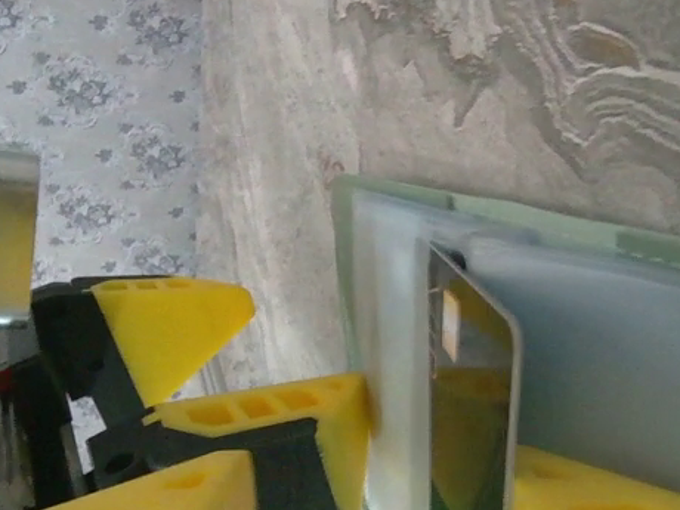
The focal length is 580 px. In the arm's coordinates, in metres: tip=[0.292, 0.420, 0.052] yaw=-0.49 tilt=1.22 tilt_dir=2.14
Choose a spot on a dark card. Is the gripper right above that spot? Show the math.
Dark card: pixel (472, 448)
Spot straight below the gripper: (473, 457)
Offset right in the picture ≈ 0.000 m
Offset up in the picture ≈ 0.002 m
Picture right, in the arm's axes = (cos(yaw), sin(yaw)) = (cos(-0.49), sin(-0.49)) = (0.882, -0.471)
Picture up, in the arm's axes = (-sin(yaw), cos(yaw)) = (0.471, 0.882)
Move = offset right × picture right + offset up × picture up = 0.000 × (0.882, -0.471) + 0.002 × (0.471, 0.882) = (0.001, 0.002) m
Target = tip + move = (0.292, 0.420) + (0.001, 0.002) = (0.293, 0.422) m
Distance to move = √(0.001² + 0.002²) = 0.002 m
Lined up (within 0.02 m)? 0.002 < 0.02, so yes
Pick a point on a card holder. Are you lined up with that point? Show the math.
Card holder: pixel (657, 345)
Spot straight below the gripper: (473, 457)
Offset right in the picture ≈ 0.030 m
Offset up in the picture ≈ 0.022 m
Picture right, in the arm's axes = (cos(yaw), sin(yaw)) = (cos(-0.49), sin(-0.49)) = (0.882, -0.471)
Picture up, in the arm's axes = (-sin(yaw), cos(yaw)) = (0.471, 0.882)
Move = offset right × picture right + offset up × picture up = 0.030 × (0.882, -0.471) + 0.022 × (0.471, 0.882) = (0.037, 0.005) m
Target = tip + move = (0.292, 0.420) + (0.037, 0.005) = (0.329, 0.425) m
Distance to move = √(0.037² + 0.005²) = 0.037 m
Lined up (within 0.02 m)? 0.037 ≥ 0.02, so no
